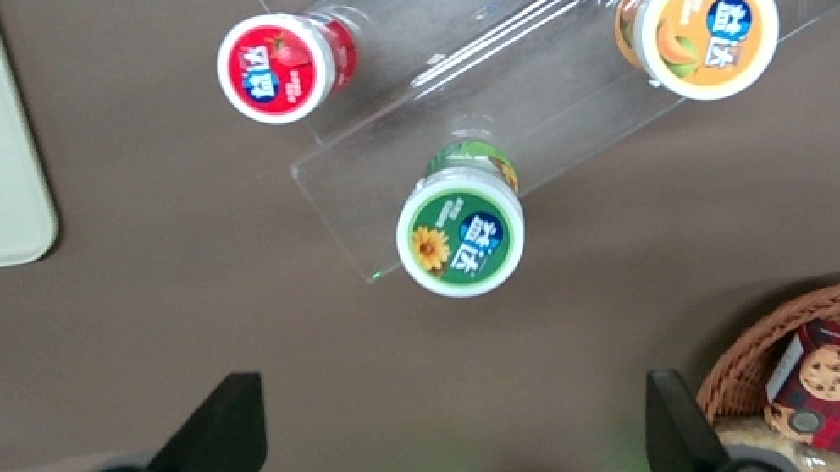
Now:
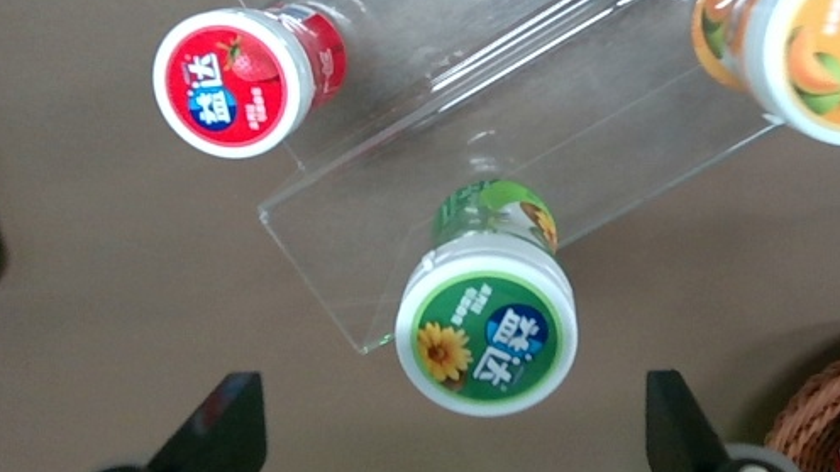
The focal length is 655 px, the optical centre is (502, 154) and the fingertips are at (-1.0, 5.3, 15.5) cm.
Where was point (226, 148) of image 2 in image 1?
[270, 115]
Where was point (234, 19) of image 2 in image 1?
[278, 20]
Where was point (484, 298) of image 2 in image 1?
[458, 208]
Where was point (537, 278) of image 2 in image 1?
[496, 194]
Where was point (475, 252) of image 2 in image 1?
[452, 177]
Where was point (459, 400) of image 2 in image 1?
[441, 283]
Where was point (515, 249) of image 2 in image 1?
[481, 176]
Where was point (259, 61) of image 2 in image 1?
[297, 51]
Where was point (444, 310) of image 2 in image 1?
[430, 217]
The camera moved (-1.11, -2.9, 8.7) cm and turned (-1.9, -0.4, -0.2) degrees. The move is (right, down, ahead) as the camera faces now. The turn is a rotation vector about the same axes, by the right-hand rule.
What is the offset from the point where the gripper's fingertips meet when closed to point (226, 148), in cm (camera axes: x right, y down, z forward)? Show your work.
Match in image 1: (270, 115)
Lens distortion: small
Corrected for the turn = (270, 115) rotated by (1.9, 0.4, 0.2) degrees = (275, 92)
Disparity in y = 92 - 148 = -56 px
Pixels from centre = 92 - 154 = -62 px
Depth = (focal length · move down - pixels from centre · move ahead) / disparity = (655 · (-2.9) - (-62) · 8.7) / (-56) = (-1899.5 - (-539.4)) / (-56) = -1360.1 / (-56) = 24.3 cm
Right of the camera = (x - centre x) · depth / focal length = (226 - 502) · 24.3 / 655 = -10.2 cm
Down from the camera = (y - centre y) · depth / focal length = (148 - 154) · 24.3 / 655 = -0.2 cm
Offset = (right, down, depth) - fingertips = (-10.2, -0.2, 24.3) - (-1.0, 5.3, 15.5) = (-9.2, -5.5, 8.8) cm
Is that point where the fingertips would close? no
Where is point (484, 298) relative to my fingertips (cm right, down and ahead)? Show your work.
Match in image 1: (458, 208)
Lens distortion: small
Corrected for the turn = (458, 208) rotated by (1.9, 0.4, 0.2) degrees = (463, 186)
Disparity in y = 186 - 298 = -112 px
Pixels from centre = 186 - 154 = 32 px
Depth = (focal length · move down - pixels from centre · move ahead) / disparity = (655 · (-2.9) - 32 · 8.7) / (-112) = (-1899.5 - 278.4) / (-112) = -2177.9 / (-112) = 19.4 cm
Right of the camera = (x - centre x) · depth / focal length = (484 - 502) · 19.4 / 655 = -0.5 cm
Down from the camera = (y - centre y) · depth / focal length = (298 - 154) · 19.4 / 655 = 4.3 cm
Offset = (right, down, depth) - fingertips = (-0.5, 4.3, 19.4) - (-1.0, 5.3, 15.5) = (0.5, -1.0, 3.9) cm
Is that point where the fingertips would close? no
